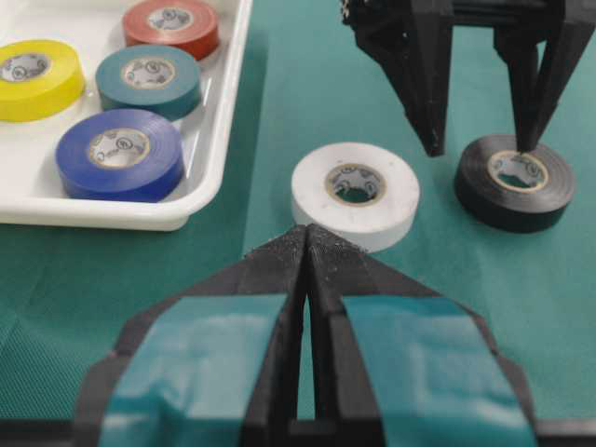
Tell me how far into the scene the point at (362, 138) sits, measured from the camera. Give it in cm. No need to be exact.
38 cm
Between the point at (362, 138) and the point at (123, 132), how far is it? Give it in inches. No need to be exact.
6 in
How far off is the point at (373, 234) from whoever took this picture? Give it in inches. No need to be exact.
12 in
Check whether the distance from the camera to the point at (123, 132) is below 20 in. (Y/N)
Y
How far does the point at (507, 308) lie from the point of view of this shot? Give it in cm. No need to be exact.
29 cm
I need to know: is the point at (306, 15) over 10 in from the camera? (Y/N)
Y
